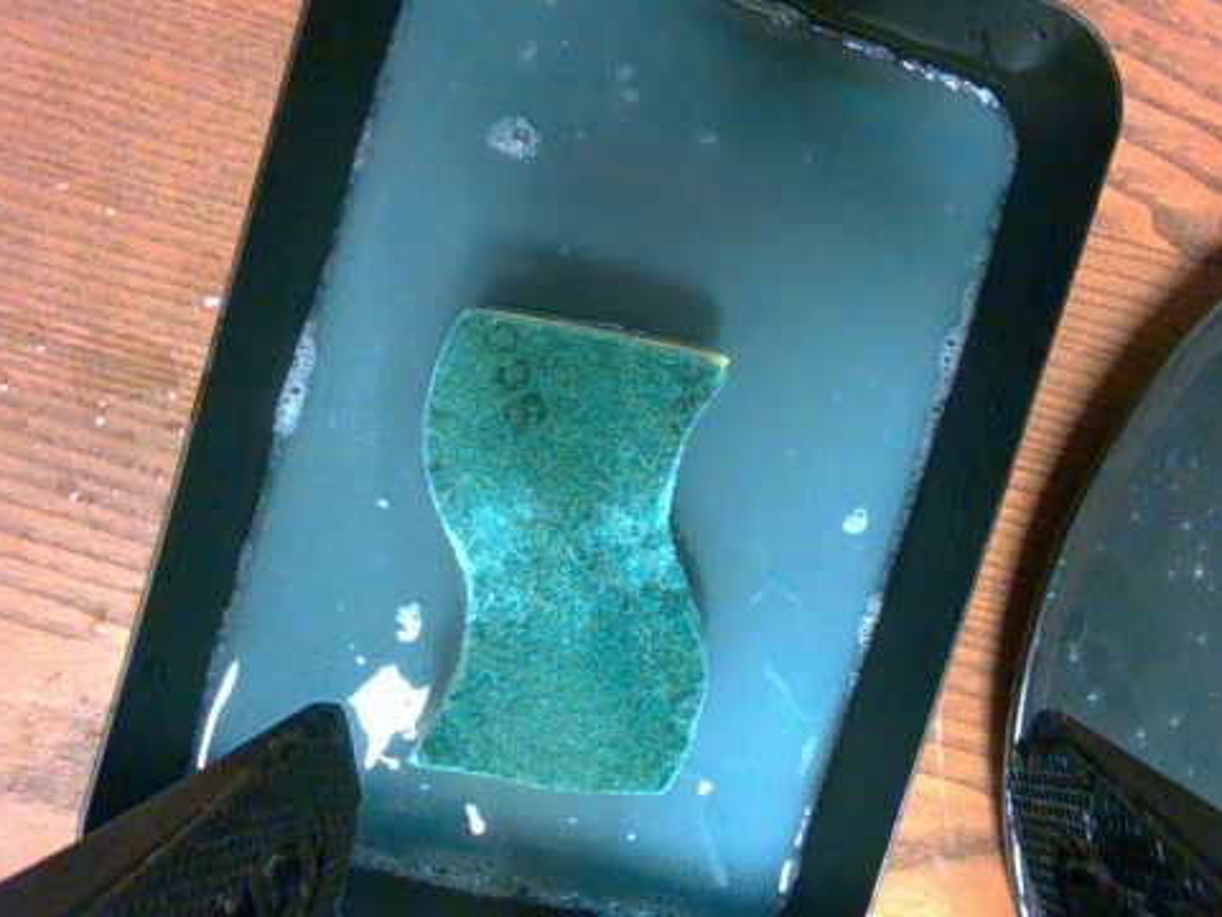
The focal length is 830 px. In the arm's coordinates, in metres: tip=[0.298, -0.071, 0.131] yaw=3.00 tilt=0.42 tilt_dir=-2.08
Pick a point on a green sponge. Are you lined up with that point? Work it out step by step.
Green sponge: pixel (574, 546)
Where the gripper would land: (609, 567)
Gap right in the picture: about -0.008 m
Gap up in the picture: about 0.006 m
Picture right, in the arm's axes = (cos(yaw), sin(yaw)) = (cos(3.00), sin(3.00)) = (-0.990, 0.141)
Picture up, in the arm's axes = (-sin(yaw), cos(yaw)) = (-0.141, -0.990)
Move = gap right * picture right + gap up * picture up = -0.008 * (-0.990, 0.141) + 0.006 * (-0.141, -0.990) = (0.007, -0.007) m
Target = tip + move = (0.298, -0.071) + (0.007, -0.007) = (0.305, -0.078) m
Distance to move = sqrt(0.007^2 + (-0.007)^2) = 0.010 m
Lined up (within 0.02 m)? 0.010 < 0.02, so yes
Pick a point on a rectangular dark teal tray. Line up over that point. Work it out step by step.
Rectangular dark teal tray: pixel (1024, 383)
Where the gripper would land: (609, 567)
Gap right in the picture: about 0.110 m
Gap up in the picture: about 0.047 m
Picture right, in the arm's axes = (cos(yaw), sin(yaw)) = (cos(3.00), sin(3.00)) = (-0.990, 0.141)
Picture up, in the arm's axes = (-sin(yaw), cos(yaw)) = (-0.141, -0.990)
Move = gap right * picture right + gap up * picture up = 0.110 * (-0.990, 0.141) + 0.047 * (-0.141, -0.990) = (-0.116, -0.031) m
Target = tip + move = (0.298, -0.071) + (-0.116, -0.031) = (0.182, -0.102) m
Distance to move = sqrt((-0.116)^2 + (-0.031)^2) = 0.120 m
Lined up before the move (within 0.02 m)? 0.120 >= 0.02, so no
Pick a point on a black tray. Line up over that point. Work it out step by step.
Black tray: pixel (968, 485)
Where the gripper would land: (609, 567)
Gap right in the picture: about 0.100 m
Gap up in the picture: about 0.019 m
Picture right, in the arm's axes = (cos(yaw), sin(yaw)) = (cos(3.00), sin(3.00)) = (-0.990, 0.141)
Picture up, in the arm's axes = (-sin(yaw), cos(yaw)) = (-0.141, -0.990)
Move = gap right * picture right + gap up * picture up = 0.100 * (-0.990, 0.141) + 0.019 * (-0.141, -0.990) = (-0.102, -0.005) m
Target = tip + move = (0.298, -0.071) + (-0.102, -0.005) = (0.196, -0.076) m
Distance to move = sqrt((-0.102)^2 + (-0.005)^2) = 0.102 m
Lined up before the move (within 0.02 m)? 0.102 >= 0.02, so no
